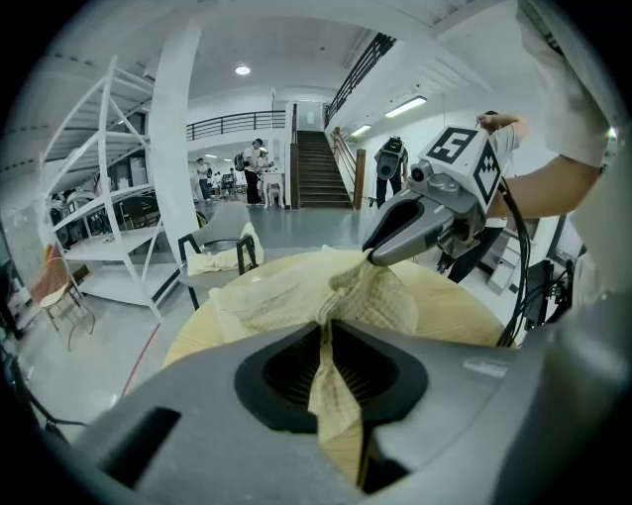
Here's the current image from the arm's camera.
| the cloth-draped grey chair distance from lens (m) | 0.953 |
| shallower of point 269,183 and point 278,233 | point 278,233 |
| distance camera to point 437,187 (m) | 0.142 |
